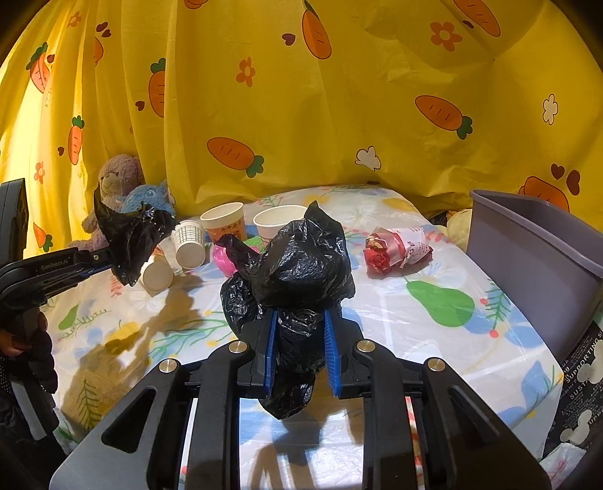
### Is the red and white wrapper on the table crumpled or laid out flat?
Crumpled

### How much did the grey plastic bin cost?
Can't tell from the photo

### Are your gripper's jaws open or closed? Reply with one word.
Open

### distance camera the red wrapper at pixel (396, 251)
24.7 cm

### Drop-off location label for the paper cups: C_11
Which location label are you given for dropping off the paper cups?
C_11

